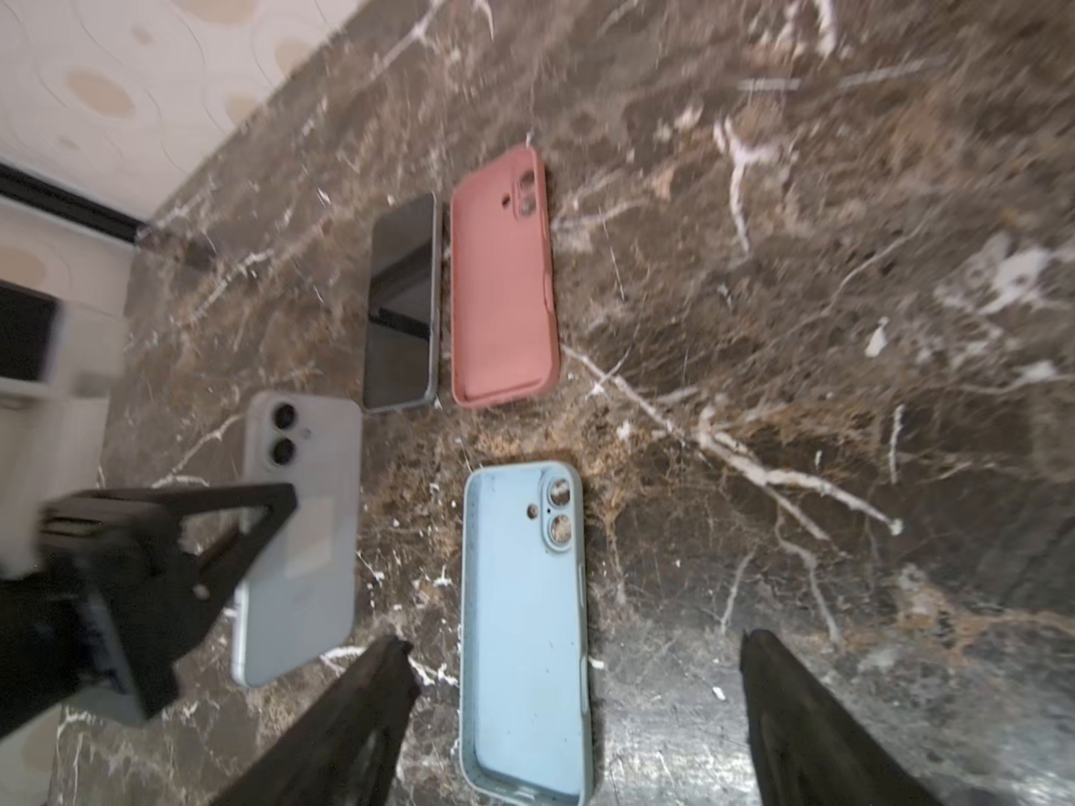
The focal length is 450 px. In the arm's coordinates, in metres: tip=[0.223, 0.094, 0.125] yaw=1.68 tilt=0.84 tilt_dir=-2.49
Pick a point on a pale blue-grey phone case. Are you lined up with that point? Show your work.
Pale blue-grey phone case: pixel (523, 698)
Where the gripper would land if it went straight down: (713, 585)
Offset right in the image ≈ -0.097 m
Offset up in the image ≈ -0.058 m
Image right, in the arm's axes = (cos(yaw), sin(yaw)) = (cos(1.68), sin(1.68)) = (-0.109, 0.994)
Image up, in the arm's axes = (-sin(yaw), cos(yaw)) = (-0.994, -0.109)
Move = offset right · image right + offset up · image up = -0.097 · (-0.109, 0.994) + (-0.058) · (-0.994, -0.109) = (0.068, -0.090) m
Target = tip + move = (0.223, 0.094) + (0.068, -0.090) = (0.291, 0.004) m
Length of the move = √(0.068² + (-0.090)²) = 0.113 m
Lined up (within 0.02 m)? 0.113 ≥ 0.02, so no
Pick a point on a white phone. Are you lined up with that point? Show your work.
White phone: pixel (295, 594)
Where the gripper would land if it went straight down: (713, 585)
Offset right in the image ≈ -0.222 m
Offset up in the image ≈ -0.016 m
Image right, in the arm's axes = (cos(yaw), sin(yaw)) = (cos(1.68), sin(1.68)) = (-0.109, 0.994)
Image up, in the arm's axes = (-sin(yaw), cos(yaw)) = (-0.994, -0.109)
Move = offset right · image right + offset up · image up = -0.222 · (-0.109, 0.994) + (-0.016) · (-0.994, -0.109) = (0.040, -0.219) m
Target = tip + move = (0.223, 0.094) + (0.040, -0.219) = (0.263, -0.125) m
Length of the move = √(0.040² + (-0.219)²) = 0.223 m
Lined up (within 0.02 m)? 0.223 ≥ 0.02, so no
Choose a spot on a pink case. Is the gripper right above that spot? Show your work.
Pink case: pixel (505, 359)
Where the gripper would land if it went straight down: (713, 585)
Offset right in the image ≈ -0.115 m
Offset up in the image ≈ 0.112 m
Image right, in the arm's axes = (cos(yaw), sin(yaw)) = (cos(1.68), sin(1.68)) = (-0.109, 0.994)
Image up, in the arm's axes = (-sin(yaw), cos(yaw)) = (-0.994, -0.109)
Move = offset right · image right + offset up · image up = -0.115 · (-0.109, 0.994) + 0.112 · (-0.994, -0.109) = (-0.099, -0.127) m
Target = tip + move = (0.223, 0.094) + (-0.099, -0.127) = (0.124, -0.033) m
Length of the move = √((-0.099)² + (-0.127)²) = 0.161 m
Lined up (within 0.02 m)? 0.161 ≥ 0.02, so no
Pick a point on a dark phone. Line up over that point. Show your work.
Dark phone: pixel (402, 348)
Where the gripper would land if it went straight down: (713, 585)
Offset right in the image ≈ -0.202 m
Offset up in the image ≈ 0.131 m
Image right, in the arm's axes = (cos(yaw), sin(yaw)) = (cos(1.68), sin(1.68)) = (-0.109, 0.994)
Image up, in the arm's axes = (-sin(yaw), cos(yaw)) = (-0.994, -0.109)
Move = offset right · image right + offset up · image up = -0.202 · (-0.109, 0.994) + 0.131 · (-0.994, -0.109) = (-0.108, -0.215) m
Target = tip + move = (0.223, 0.094) + (-0.108, -0.215) = (0.115, -0.121) m
Length of the move = √((-0.108)² + (-0.215)²) = 0.241 m
Lined up to begin with (within 0.02 m)? 0.241 ≥ 0.02, so no
